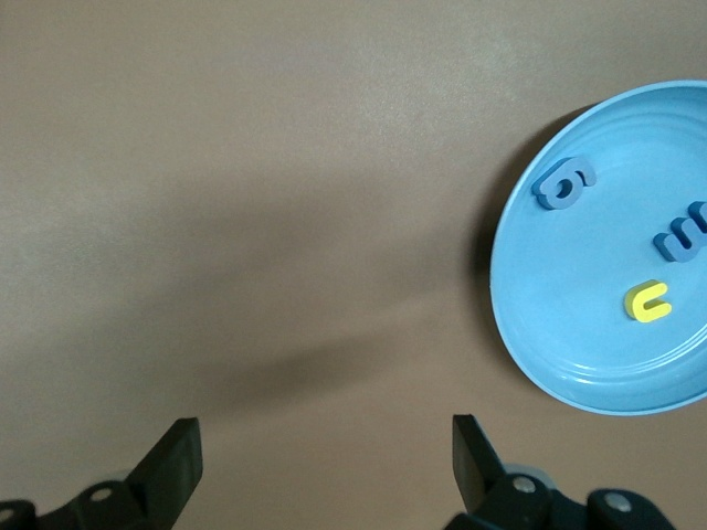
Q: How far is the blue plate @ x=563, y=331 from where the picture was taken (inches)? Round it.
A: about 11 inches
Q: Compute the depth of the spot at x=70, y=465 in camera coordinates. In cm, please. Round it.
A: about 28 centimetres
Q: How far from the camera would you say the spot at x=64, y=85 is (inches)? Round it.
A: about 9 inches
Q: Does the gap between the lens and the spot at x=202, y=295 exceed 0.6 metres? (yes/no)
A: no
